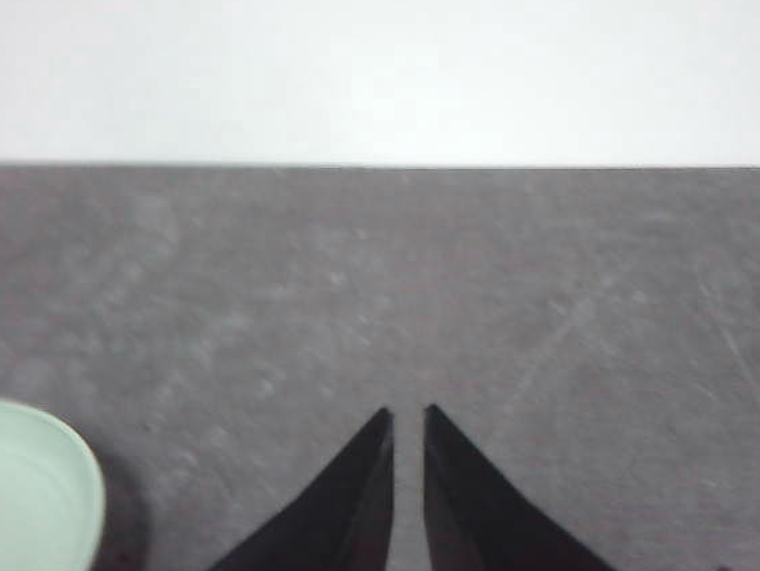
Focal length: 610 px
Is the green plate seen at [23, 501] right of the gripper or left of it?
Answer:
left
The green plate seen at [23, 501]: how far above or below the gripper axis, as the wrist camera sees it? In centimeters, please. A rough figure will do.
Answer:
12 centimeters down
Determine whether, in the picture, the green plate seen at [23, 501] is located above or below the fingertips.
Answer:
below
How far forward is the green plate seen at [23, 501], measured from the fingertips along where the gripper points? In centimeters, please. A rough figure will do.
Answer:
12 centimeters
